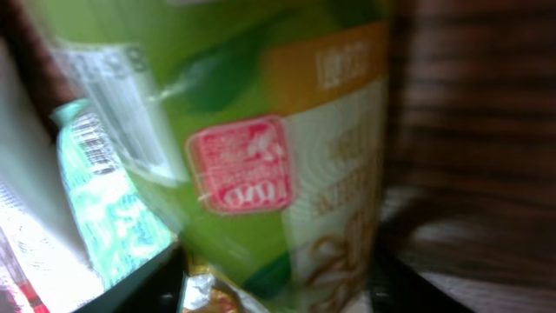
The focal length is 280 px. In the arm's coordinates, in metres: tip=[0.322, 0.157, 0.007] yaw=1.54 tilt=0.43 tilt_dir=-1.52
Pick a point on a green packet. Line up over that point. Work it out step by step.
Green packet: pixel (234, 85)
Going straight down, the gripper lands at: (274, 258)
Gap right in the image ≈ 0.000 m
Gap up in the image ≈ 0.061 m
Image right, in the arm's axes = (cos(yaw), sin(yaw)) = (cos(1.54), sin(1.54)) = (0.031, 1.000)
Image up, in the arm's axes = (-sin(yaw), cos(yaw)) = (-1.000, 0.031)
Move = gap right × image right + gap up × image up = 0.000 × (0.031, 1.000) + 0.061 × (-1.000, 0.031) = (-0.061, 0.002) m
Target = tip + move = (0.322, 0.157) + (-0.061, 0.002) = (0.261, 0.159) m
Distance to move = √((-0.061)² + 0.002²) = 0.061 m
Lined up already (within 0.02 m)? 0.061 ≥ 0.02, so no
